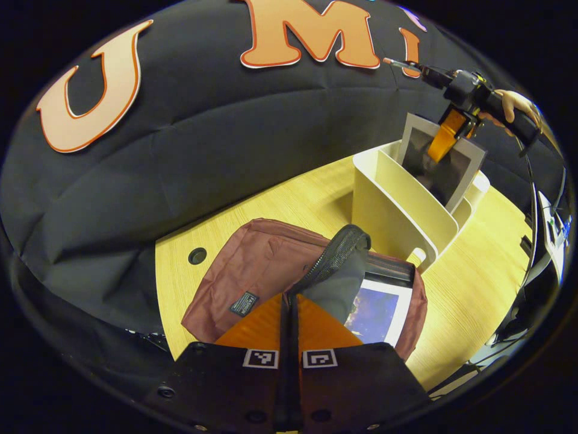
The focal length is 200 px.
- For this image, determine the depth of pixel [427, 258]. (Unit: cm) Tell me briefly.
- Somewhere near 23.5 cm.
- What's the camera's distance to the white bookshelf at [392, 208]? (Unit: cm) Tell me briefly.
- The white bookshelf at [392, 208] sits about 27.7 cm away.
- How far from the white bookshelf at [392, 208] is the maroon schoolbag at [259, 265]? (Unit: cm) Tell me briefly.
- Roughly 24.2 cm.
- Depth of pixel [226, 342] from the viewer? (Unit: cm) Tell me briefly.
- It's 7.2 cm away.
- Which of the two, pixel [226, 126] or pixel [171, 129], is further from the camera? Tell me briefly.
- Pixel [226, 126] is further.
- Okay, the maroon schoolbag at [259, 265] versus pixel [256, 174]: which one's closer to the camera? Tell me briefly.
- Pretty sure it's the maroon schoolbag at [259, 265].
- farther from camera: pixel [279, 345] than pixel [376, 157]? Yes or no?
- No.
